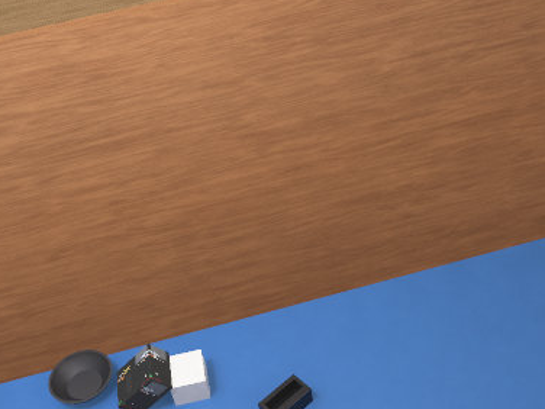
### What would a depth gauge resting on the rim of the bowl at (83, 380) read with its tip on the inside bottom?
0.8in

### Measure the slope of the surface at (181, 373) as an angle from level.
0°

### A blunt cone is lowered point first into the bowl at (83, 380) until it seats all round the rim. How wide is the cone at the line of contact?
3.3in

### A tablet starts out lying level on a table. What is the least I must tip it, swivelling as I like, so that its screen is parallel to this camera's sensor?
49°

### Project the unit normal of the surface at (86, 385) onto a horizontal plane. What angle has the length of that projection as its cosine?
90°

